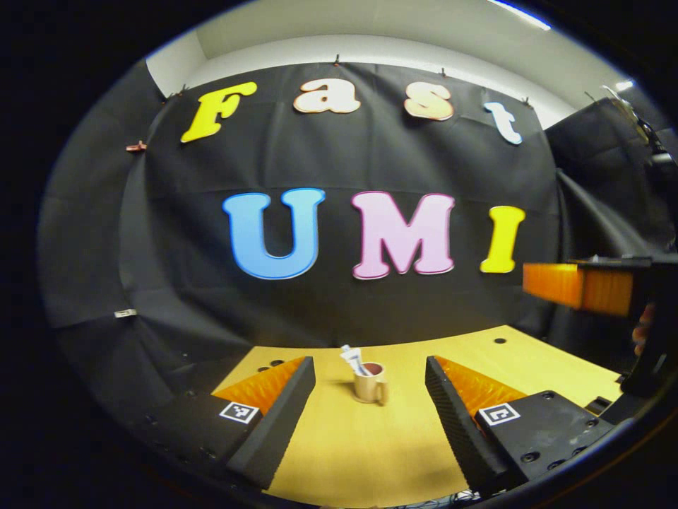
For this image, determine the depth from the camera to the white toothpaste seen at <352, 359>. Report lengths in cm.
About 47.8cm
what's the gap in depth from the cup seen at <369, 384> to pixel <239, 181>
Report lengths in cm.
About 26.7cm
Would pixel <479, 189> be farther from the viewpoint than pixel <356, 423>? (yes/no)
Yes
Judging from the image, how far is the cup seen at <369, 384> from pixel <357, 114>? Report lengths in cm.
About 98.4cm
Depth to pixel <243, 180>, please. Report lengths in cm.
About 72.5cm
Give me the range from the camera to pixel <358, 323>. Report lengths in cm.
About 78.7cm
